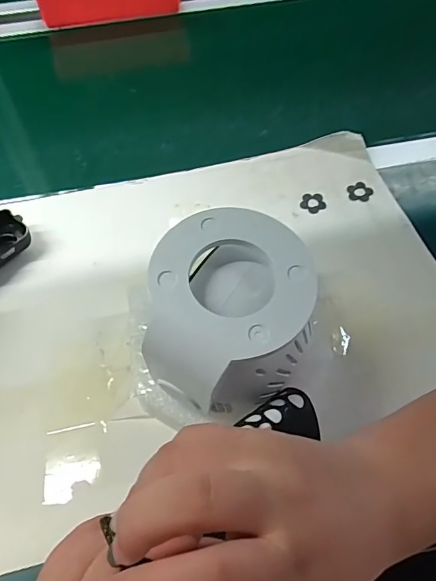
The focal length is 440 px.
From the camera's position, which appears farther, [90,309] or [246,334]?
[90,309]

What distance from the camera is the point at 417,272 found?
395 millimetres

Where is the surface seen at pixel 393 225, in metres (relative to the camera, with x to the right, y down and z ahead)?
(0.173, -0.064, 0.430)

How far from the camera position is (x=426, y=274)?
0.39 metres

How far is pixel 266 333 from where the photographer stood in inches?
8.95

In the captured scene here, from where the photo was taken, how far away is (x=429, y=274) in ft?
1.29

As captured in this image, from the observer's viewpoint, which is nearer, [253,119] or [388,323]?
[388,323]

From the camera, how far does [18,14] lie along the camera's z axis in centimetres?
73.7

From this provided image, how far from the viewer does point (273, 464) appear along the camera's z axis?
16.3 cm

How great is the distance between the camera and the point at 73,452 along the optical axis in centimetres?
32.3

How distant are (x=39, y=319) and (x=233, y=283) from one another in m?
0.22

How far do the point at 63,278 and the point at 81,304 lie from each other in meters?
0.04

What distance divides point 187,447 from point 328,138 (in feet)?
1.44

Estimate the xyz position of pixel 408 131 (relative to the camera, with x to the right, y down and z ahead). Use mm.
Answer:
(231, -193, 528)

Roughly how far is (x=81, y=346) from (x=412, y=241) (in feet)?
1.05

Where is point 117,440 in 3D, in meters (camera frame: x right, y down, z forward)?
(-0.075, 0.112, 0.325)

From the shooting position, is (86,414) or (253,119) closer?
(86,414)

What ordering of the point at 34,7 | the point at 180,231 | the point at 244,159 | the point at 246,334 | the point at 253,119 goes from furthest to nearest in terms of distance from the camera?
1. the point at 34,7
2. the point at 253,119
3. the point at 244,159
4. the point at 180,231
5. the point at 246,334

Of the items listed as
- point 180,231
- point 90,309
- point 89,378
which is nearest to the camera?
point 180,231

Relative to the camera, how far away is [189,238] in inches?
9.86

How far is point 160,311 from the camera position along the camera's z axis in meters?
0.24

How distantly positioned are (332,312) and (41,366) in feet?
0.82

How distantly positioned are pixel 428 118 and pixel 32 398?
539 mm
